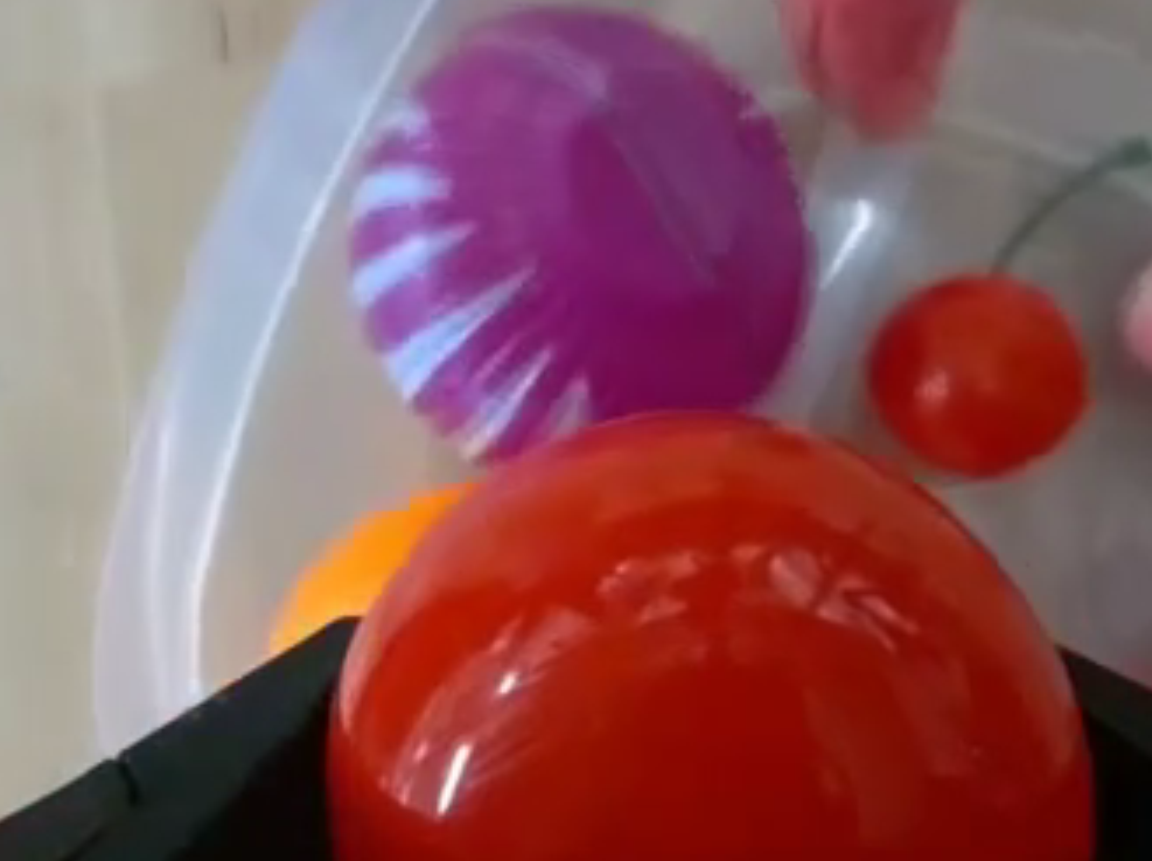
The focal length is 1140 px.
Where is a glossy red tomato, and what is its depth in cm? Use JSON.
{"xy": [712, 768], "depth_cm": 6.8}
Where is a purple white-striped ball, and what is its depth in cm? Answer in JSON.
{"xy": [583, 243], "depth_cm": 11.4}
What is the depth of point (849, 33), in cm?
13.0
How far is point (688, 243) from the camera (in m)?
0.117
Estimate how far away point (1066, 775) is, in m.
0.073
